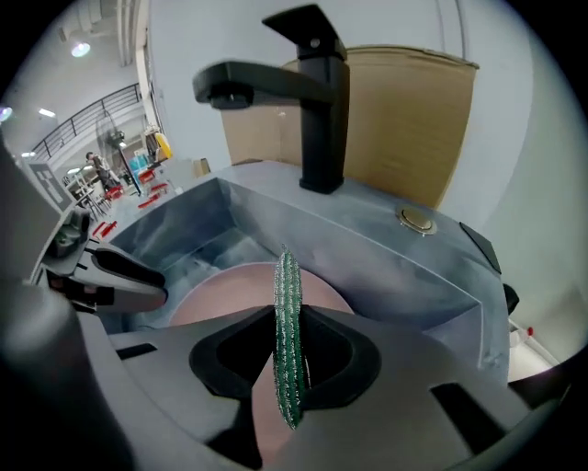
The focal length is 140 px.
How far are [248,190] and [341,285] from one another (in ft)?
0.60

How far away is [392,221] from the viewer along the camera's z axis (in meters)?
0.12

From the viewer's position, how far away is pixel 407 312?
11.1 cm

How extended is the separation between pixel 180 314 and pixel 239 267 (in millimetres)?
120

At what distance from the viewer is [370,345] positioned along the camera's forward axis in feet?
0.15

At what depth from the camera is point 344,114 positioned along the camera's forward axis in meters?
0.11

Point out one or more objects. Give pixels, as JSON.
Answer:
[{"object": "green mesh scrubber", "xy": [288, 281]}]

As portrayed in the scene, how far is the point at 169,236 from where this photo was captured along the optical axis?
0.719 ft

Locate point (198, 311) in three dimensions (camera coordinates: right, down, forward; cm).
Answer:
(-14.4, 11.7, 17.1)

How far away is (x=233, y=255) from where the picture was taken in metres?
0.27

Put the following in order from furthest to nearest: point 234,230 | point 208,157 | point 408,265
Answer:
point 208,157, point 234,230, point 408,265

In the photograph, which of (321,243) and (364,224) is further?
(321,243)

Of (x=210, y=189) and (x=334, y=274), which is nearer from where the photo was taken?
(x=334, y=274)

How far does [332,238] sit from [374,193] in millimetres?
90

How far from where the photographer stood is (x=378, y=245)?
0.10 metres

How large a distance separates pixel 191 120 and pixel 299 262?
869 mm

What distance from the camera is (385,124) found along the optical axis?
0.452 ft

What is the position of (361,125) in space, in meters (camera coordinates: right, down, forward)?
(0.097, -0.156, 0.159)
